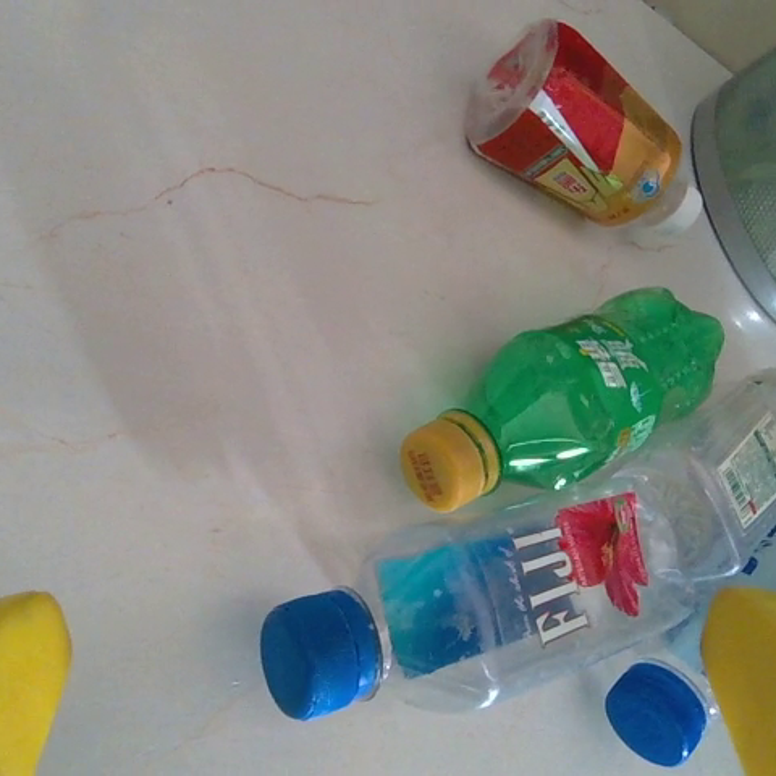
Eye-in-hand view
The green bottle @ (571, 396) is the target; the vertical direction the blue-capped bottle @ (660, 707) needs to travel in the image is up.
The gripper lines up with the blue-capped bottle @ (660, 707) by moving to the right.
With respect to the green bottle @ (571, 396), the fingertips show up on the left side of the frame.
